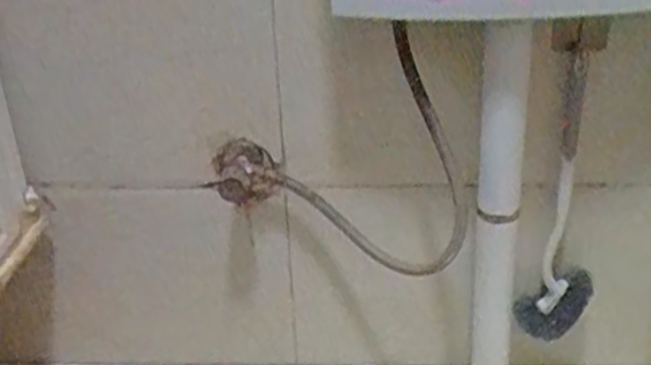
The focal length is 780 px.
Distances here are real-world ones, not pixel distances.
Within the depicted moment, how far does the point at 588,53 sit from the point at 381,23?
240mm

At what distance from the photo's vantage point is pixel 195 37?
0.895 meters

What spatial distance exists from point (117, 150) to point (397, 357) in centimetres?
48.8

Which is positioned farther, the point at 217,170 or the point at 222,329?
the point at 222,329

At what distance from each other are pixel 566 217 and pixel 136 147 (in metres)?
0.528

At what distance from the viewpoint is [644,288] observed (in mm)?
1027

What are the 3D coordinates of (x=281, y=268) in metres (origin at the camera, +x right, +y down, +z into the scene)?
(-0.060, 0.117, 1.062)

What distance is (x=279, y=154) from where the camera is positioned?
37.53 inches

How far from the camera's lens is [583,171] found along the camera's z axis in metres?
0.923

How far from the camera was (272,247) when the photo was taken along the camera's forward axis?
1.042m

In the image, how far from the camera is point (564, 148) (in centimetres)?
91.6

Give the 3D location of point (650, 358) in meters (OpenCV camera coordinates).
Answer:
(0.451, 0.245, 1.077)

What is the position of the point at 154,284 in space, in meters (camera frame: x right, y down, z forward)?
(-0.243, 0.145, 1.108)

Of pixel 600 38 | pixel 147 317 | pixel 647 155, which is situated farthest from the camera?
pixel 147 317

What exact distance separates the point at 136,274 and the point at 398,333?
37.7 centimetres

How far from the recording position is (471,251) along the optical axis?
3.289 feet

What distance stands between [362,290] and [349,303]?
0.032 m

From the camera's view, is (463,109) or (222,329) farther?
(222,329)

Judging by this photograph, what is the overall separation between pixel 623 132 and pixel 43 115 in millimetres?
660

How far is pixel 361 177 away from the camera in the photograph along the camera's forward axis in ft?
3.103

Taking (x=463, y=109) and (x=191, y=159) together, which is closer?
(x=463, y=109)

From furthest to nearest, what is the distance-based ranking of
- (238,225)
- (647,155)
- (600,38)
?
1. (238,225)
2. (647,155)
3. (600,38)

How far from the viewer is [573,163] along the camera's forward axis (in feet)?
3.009
